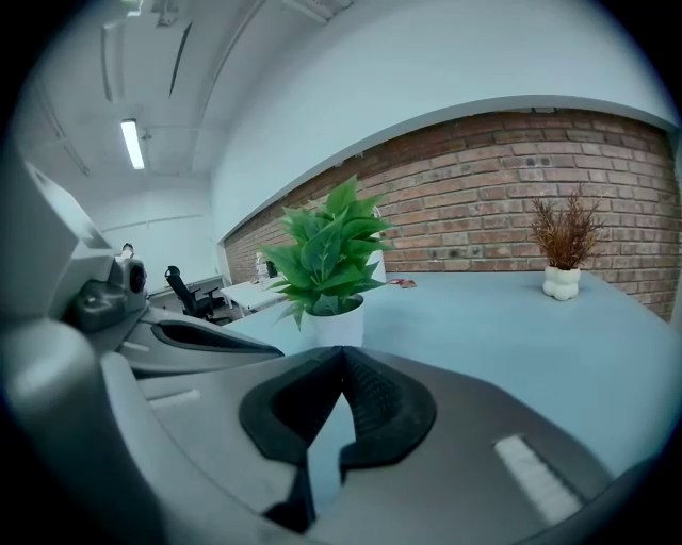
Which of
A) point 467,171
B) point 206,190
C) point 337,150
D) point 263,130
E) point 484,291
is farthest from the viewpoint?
point 206,190

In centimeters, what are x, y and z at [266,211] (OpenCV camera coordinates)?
(-77.2, -59.3, 148.9)

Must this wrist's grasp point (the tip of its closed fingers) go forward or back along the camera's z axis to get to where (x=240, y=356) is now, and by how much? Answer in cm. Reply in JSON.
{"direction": "back", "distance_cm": 2.9}

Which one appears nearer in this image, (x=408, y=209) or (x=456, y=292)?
(x=456, y=292)

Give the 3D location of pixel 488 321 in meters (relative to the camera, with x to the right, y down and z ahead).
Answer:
(0.301, 0.109, 0.256)

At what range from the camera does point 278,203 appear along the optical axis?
4.383ft

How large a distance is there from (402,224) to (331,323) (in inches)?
25.56

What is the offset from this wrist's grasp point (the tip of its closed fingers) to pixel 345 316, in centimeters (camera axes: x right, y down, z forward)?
(1.1, 1.8, 12.9)

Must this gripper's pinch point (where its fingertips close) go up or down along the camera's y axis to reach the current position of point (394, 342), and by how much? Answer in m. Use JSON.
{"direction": "down", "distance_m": 0.085}

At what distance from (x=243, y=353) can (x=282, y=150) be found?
4.309 feet

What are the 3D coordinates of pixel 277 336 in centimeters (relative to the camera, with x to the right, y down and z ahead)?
(-16.3, 16.8, 36.8)

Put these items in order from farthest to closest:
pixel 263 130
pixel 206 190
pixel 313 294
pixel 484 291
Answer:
pixel 206 190
pixel 263 130
pixel 484 291
pixel 313 294

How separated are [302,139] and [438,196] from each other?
86.0cm

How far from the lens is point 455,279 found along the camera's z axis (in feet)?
1.738

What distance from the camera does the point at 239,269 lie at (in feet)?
8.127

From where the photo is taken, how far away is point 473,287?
0.423 m

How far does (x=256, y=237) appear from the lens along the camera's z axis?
176.8 centimetres

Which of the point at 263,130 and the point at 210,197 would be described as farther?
the point at 210,197

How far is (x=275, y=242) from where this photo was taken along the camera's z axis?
149.9 cm

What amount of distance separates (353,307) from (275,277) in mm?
1098

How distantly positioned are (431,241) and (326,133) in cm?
77.7

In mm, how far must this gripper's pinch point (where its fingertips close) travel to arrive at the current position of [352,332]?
152

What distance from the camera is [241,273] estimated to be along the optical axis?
2.431m

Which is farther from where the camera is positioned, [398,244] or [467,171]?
[398,244]

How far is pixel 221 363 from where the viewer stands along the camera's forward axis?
65 millimetres

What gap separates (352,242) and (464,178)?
64.9cm

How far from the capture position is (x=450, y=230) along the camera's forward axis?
1.962ft
